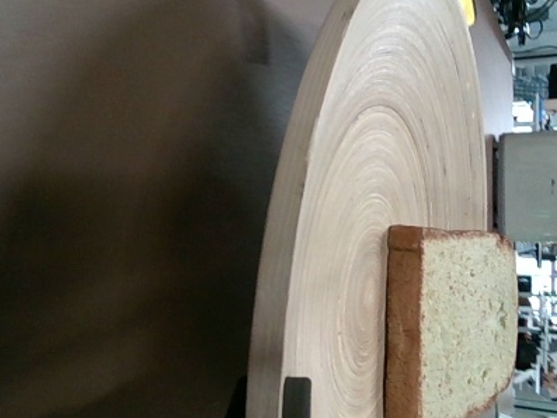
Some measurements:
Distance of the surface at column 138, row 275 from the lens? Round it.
It's 7 in away.
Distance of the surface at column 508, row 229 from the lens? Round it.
It's 46 in away.
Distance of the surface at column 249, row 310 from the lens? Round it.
It's 9 in away.
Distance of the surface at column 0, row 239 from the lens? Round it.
It's 5 in away.
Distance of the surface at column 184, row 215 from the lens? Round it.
It's 8 in away.
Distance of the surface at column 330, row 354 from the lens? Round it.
It's 8 in away.
